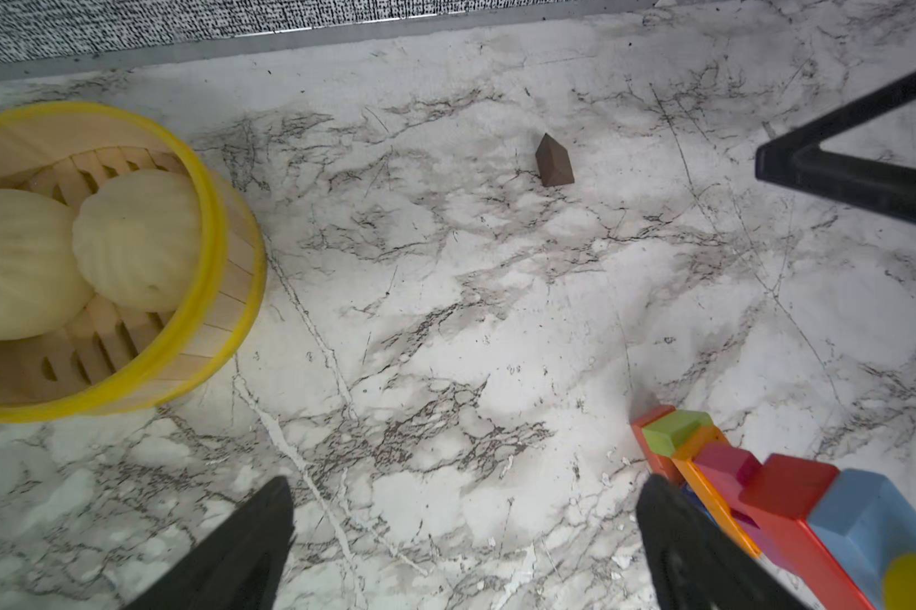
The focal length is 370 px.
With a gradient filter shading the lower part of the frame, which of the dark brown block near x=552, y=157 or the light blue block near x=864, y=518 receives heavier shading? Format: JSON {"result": "the light blue block"}
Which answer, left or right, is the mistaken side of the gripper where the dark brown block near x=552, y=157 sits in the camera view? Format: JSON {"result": "left"}
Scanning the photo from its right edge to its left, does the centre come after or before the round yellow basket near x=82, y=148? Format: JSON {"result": "before"}
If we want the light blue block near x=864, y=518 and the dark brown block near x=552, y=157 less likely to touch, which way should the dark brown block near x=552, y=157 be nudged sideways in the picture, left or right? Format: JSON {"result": "left"}
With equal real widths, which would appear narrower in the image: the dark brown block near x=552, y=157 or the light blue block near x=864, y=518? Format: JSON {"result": "the dark brown block"}
